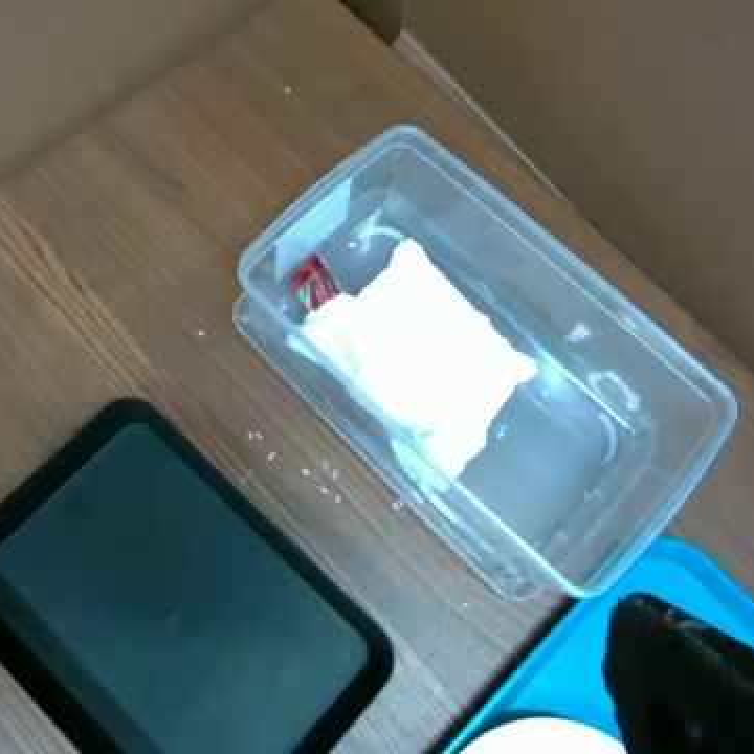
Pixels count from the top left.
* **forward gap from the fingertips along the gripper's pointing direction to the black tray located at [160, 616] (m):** 0.288
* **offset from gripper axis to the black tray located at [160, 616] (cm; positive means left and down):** [8.9, 29.1]
